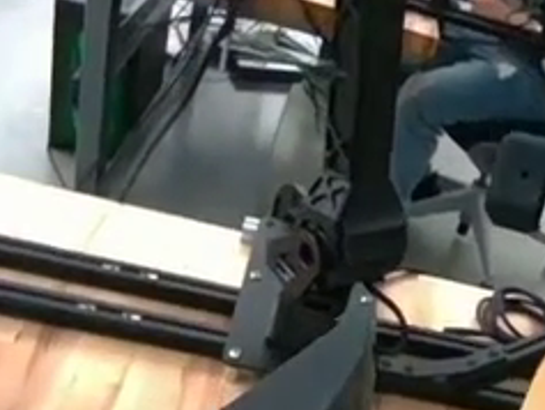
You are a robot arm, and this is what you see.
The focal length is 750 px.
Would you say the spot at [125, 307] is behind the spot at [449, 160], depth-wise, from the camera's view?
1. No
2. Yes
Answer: 1.
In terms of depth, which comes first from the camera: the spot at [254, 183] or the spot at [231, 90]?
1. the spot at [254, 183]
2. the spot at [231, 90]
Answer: 1.
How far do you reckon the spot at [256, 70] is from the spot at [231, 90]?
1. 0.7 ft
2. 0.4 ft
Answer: 2.
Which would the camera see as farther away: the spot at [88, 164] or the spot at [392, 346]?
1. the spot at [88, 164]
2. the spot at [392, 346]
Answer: 1.
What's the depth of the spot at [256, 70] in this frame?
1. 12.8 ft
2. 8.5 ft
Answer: 2.
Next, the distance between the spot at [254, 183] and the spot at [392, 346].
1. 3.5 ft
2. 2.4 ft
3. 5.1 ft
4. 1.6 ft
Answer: 3.
